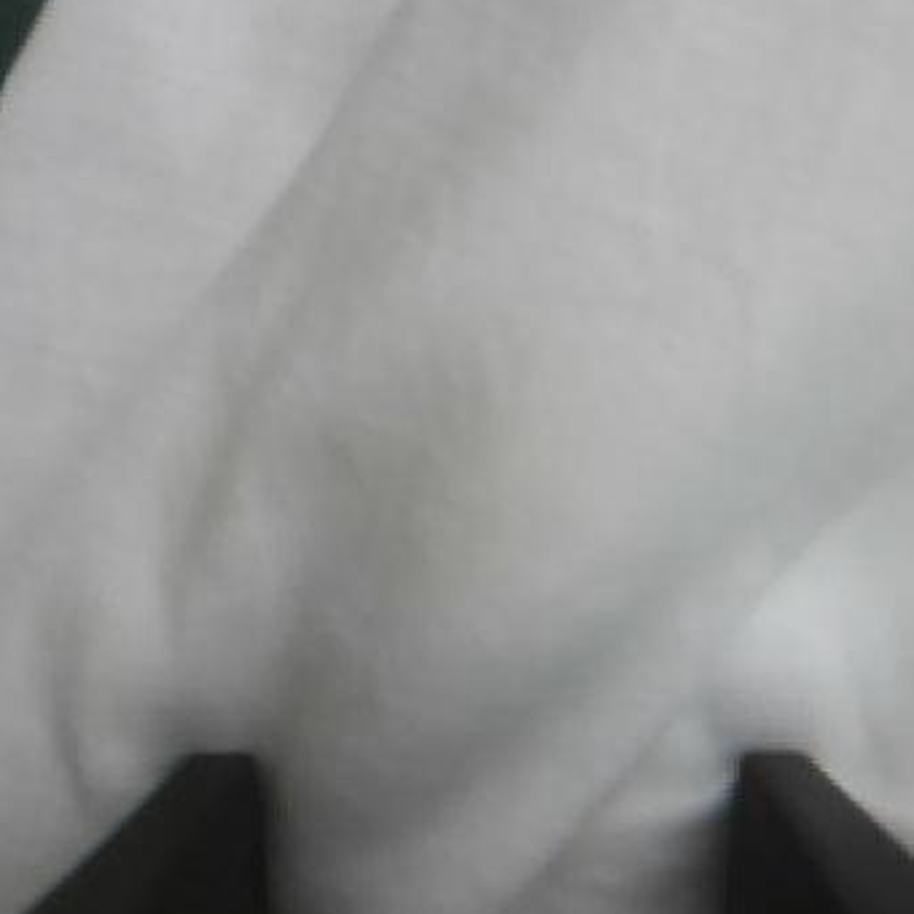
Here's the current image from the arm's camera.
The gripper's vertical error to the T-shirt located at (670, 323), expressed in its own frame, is 4.6 centimeters up.
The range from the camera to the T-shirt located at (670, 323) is 11.2 centimeters.
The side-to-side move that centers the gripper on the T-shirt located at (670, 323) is 1.3 centimeters to the right.
